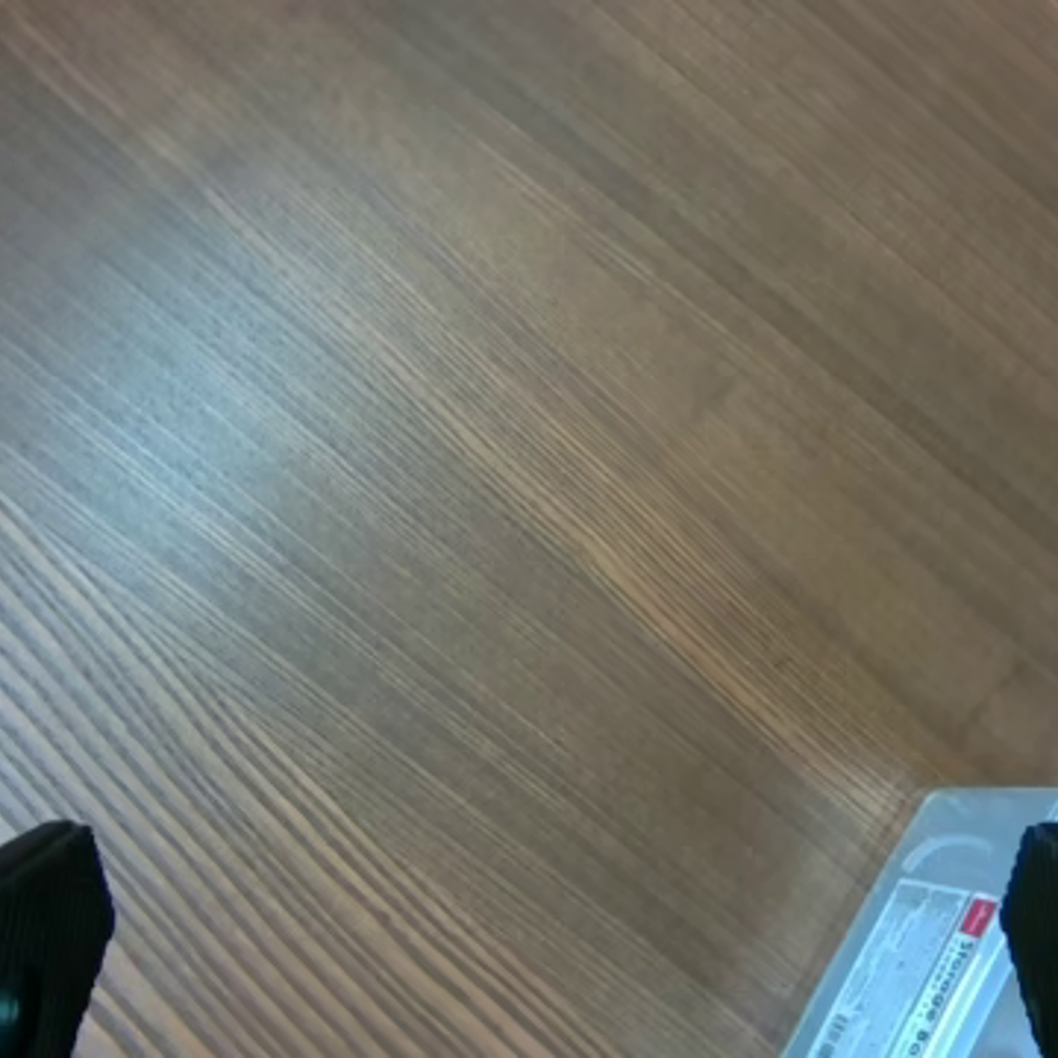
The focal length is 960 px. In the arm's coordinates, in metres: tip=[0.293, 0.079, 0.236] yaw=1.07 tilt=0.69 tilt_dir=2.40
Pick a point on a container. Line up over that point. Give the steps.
Container: pixel (921, 997)
Going straight down, the gripper lands at: (422, 774)
Error right in the image ≈ 0.147 m
Error up in the image ≈ -0.063 m
Image right, in the arm's axes = (cos(yaw), sin(yaw)) = (cos(1.07), sin(1.07)) = (0.480, 0.877)
Image up, in the arm's axes = (-sin(yaw), cos(yaw)) = (-0.877, 0.480)
Move = error right × image right + error up × image up = 0.147 × (0.480, 0.877) + (-0.063) × (-0.877, 0.480) = (0.126, 0.099) m
Goal = tip + move = (0.293, 0.079) + (0.126, 0.099) = (0.419, 0.178) m
Length of the move = √(0.126² + 0.099²) = 0.160 m
Lined up already (within 0.02 m)? 0.160 ≥ 0.02, so no
